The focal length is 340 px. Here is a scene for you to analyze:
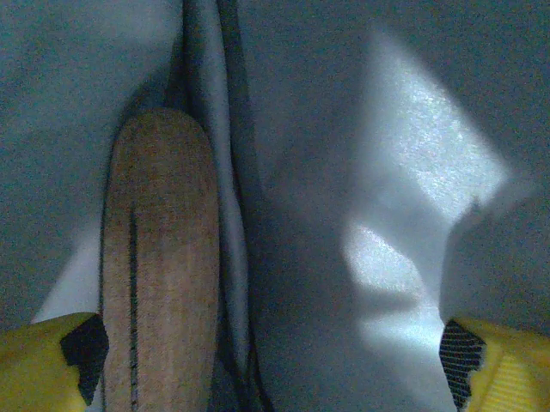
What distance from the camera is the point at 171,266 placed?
10.5 centimetres

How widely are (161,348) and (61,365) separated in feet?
0.103

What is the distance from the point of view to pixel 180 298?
10.6 centimetres

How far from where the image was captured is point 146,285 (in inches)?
4.09

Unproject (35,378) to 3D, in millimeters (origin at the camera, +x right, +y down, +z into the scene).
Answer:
(-48, 35, 68)

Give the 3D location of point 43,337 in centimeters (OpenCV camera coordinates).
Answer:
(-5.1, 2.9, 7.5)

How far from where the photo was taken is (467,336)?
82 mm

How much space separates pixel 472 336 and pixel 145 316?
90 millimetres

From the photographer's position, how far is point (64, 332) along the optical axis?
7.8 cm

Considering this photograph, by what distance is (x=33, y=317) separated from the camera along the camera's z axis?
10.2 cm

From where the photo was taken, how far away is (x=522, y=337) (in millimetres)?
76

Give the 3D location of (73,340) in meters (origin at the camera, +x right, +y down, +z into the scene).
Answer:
(-0.047, 0.032, 0.080)

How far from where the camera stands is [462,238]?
10.3 cm

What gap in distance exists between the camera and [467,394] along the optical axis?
0.269ft
